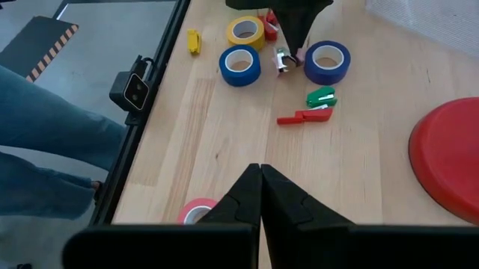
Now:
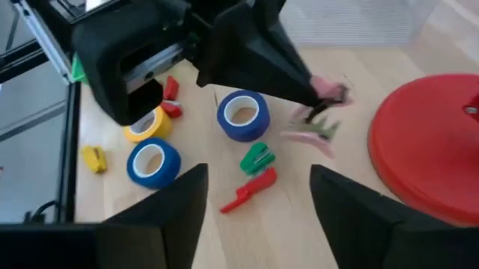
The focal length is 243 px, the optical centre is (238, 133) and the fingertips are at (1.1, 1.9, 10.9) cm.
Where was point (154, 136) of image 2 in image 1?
[250, 45]
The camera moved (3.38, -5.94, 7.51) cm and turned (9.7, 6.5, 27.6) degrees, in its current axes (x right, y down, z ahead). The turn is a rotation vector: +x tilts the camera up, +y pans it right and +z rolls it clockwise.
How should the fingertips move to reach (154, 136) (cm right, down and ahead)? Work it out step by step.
Same point in image 1: (250, 45)
Lens distortion: small
Corrected for the turn = (250, 45) rotated by (-9.7, -6.5, -27.6) degrees = (192, 98)
Disparity in x = 192 - 154 = 38 px
Pixels from centre = 192 - 238 = -46 px
Depth = (focal length * move right - pixels from centre * move ahead) / disparity = (243 * 3.38 - (-46) * 7.51) / 38 = (821.34 - (-345.46)) / 38 = 1166.8 / 38 = 30.7 cm
Right of the camera = (x - centre x) * depth / focal length = (154 - 238) * 30.7 / 243 = -10.6 cm
Down from the camera = (y - centre y) * depth / focal length = (136 - 133) * 30.7 / 243 = 0.4 cm
Offset = (right, down, depth) - fingertips = (-10.6, 0.4, 30.7) - (1.1, 1.9, 10.9) = (-11.7, -1.5, 19.8) cm
Between the fingers? no
